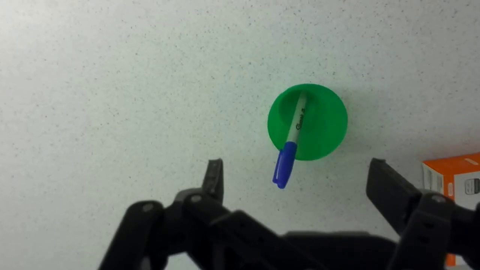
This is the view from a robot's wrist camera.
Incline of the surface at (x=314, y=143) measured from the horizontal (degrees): 71 degrees
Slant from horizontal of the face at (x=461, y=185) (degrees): 2 degrees
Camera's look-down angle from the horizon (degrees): 73 degrees
